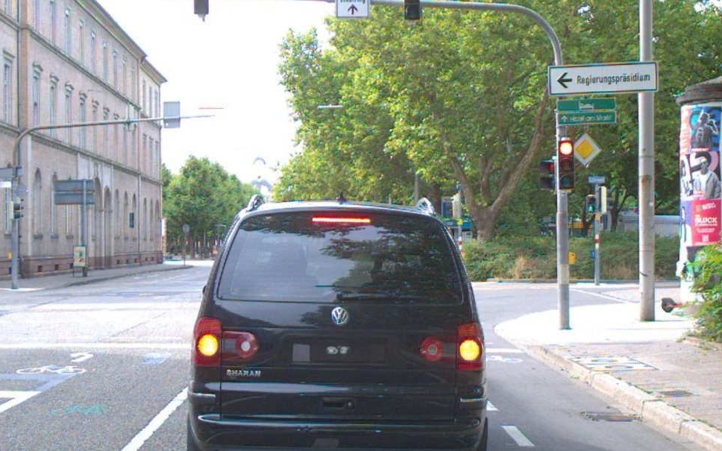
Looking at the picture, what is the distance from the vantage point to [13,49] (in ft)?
163

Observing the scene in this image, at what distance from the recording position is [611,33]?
43.1 meters

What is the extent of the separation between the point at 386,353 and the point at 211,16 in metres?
15.2

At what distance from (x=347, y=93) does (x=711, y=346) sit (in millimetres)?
46703

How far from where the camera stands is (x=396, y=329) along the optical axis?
6.47m

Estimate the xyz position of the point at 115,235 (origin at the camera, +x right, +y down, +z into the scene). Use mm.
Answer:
(-14460, 602, 71020)

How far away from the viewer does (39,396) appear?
11.8m

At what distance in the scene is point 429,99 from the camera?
4553cm

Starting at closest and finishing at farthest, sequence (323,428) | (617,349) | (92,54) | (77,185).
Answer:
1. (323,428)
2. (617,349)
3. (77,185)
4. (92,54)

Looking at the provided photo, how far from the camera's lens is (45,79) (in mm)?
53988

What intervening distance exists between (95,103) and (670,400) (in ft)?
189

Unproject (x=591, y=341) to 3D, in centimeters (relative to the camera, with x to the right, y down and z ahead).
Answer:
(333, 160, 1737)

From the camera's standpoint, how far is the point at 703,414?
10430 millimetres

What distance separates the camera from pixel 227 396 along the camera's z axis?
251 inches

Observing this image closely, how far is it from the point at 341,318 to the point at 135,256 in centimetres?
7337

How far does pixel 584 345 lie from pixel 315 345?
11.0 meters

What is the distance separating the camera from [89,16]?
63965 millimetres

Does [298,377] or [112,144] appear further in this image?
[112,144]

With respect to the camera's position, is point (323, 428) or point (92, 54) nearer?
point (323, 428)

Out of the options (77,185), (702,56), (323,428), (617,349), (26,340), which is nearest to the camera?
(323,428)

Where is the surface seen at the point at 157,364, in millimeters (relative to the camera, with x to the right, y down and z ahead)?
(-2532, 1634, 14902)

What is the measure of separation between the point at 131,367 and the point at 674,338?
7.65 m

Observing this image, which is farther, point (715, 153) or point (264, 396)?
point (715, 153)
